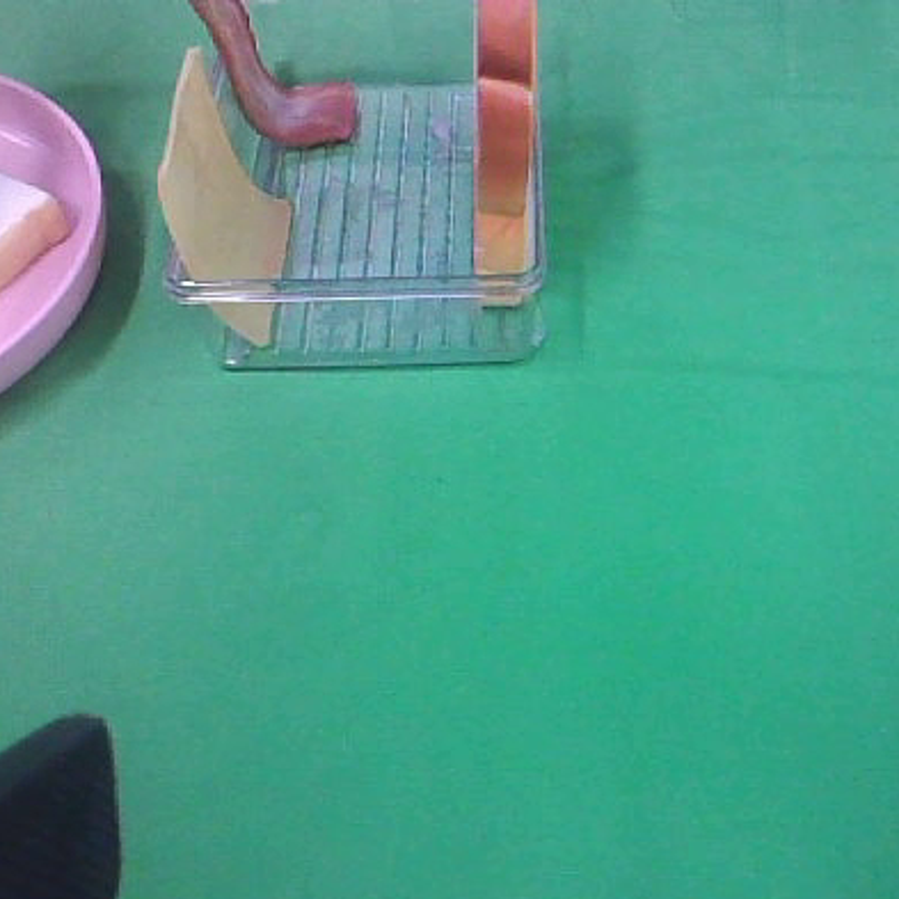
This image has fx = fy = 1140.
> Is the bacon at pixel (305, 115) on the left or right of the gripper as seen in the photo?
Left
> displacement to the cheese slice at pixel (10, 223), fingertip origin, gripper axes
I need it in mm.
Left: 194 millimetres, up: 18 millimetres, forward: 350 millimetres
> In the wrist cam view, is the bacon at pixel (305, 115) up or down from where the gripper points, and by how much, in mm?
Up: 54 millimetres
> What distance along the pointing axis separates the jaws from the bacon at pixel (305, 115), in mm?
Roughly 422 millimetres
